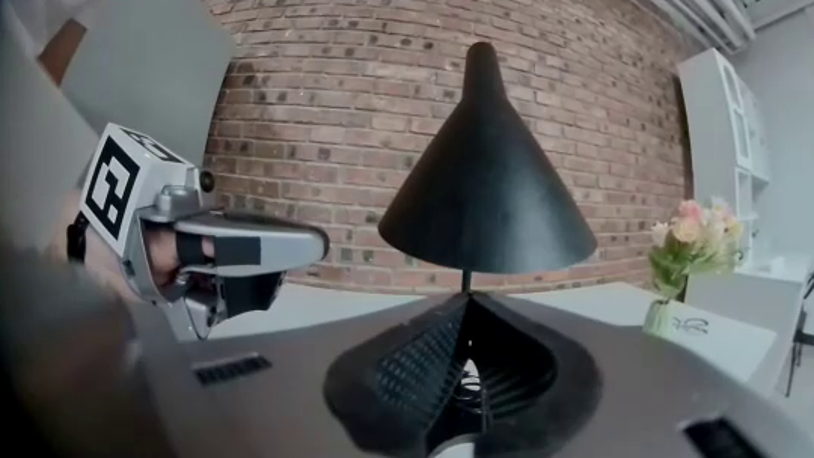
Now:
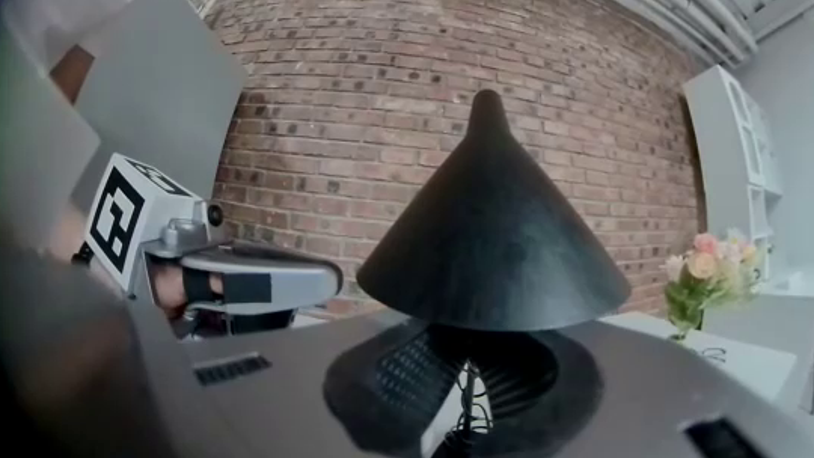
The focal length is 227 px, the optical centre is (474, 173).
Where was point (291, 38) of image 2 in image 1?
[280, 6]
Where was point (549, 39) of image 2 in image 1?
[545, 11]
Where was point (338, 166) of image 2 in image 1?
[329, 133]
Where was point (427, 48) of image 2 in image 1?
[420, 15]
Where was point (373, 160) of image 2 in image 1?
[364, 127]
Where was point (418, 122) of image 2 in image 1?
[409, 89]
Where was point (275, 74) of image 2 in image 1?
[263, 43]
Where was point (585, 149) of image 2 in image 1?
[577, 122]
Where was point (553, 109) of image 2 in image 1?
[547, 80]
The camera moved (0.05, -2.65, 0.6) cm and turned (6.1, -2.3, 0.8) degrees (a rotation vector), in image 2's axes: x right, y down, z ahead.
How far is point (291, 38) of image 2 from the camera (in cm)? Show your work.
Same point in image 1: (280, 6)
Lens distortion: too large to triangulate
Depth ≈ 68.8 cm
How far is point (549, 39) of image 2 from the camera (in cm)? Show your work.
Same point in image 1: (545, 11)
Lens distortion: too large to triangulate
Depth ≈ 94.1 cm
